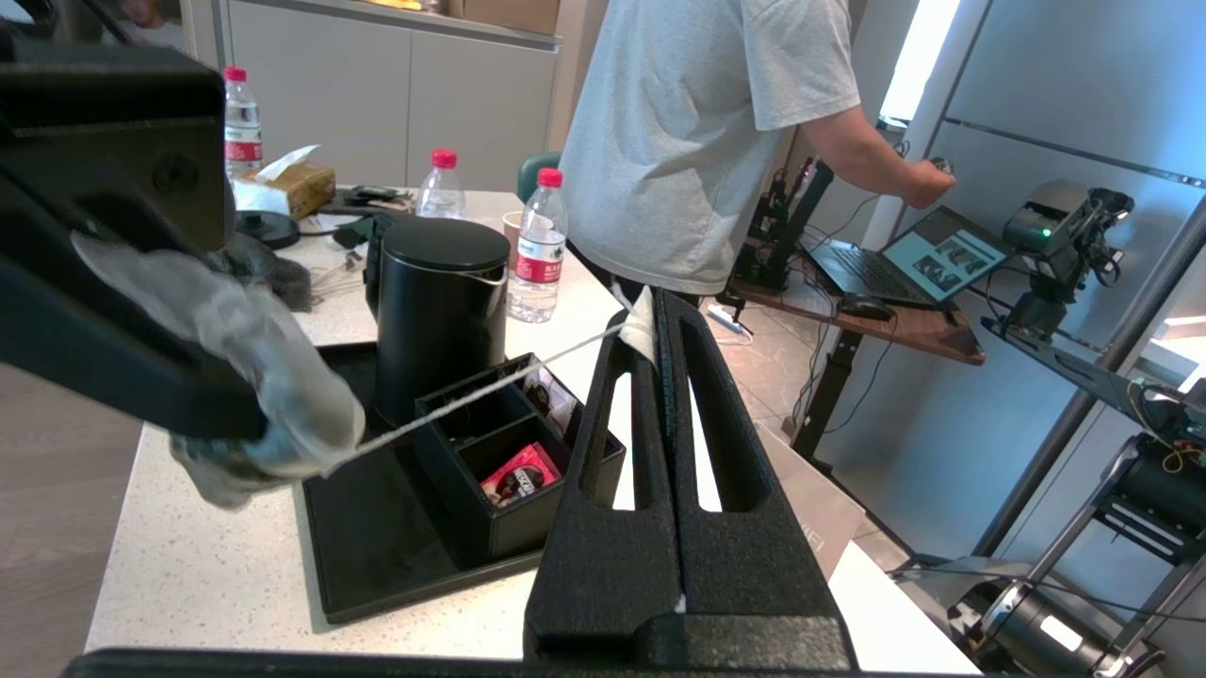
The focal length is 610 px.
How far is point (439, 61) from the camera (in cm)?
206.9
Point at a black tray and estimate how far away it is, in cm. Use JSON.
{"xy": [377, 546], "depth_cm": 48.3}
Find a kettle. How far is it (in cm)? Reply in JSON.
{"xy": [438, 310], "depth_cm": 55.1}
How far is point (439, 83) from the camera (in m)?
2.101
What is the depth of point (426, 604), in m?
0.452
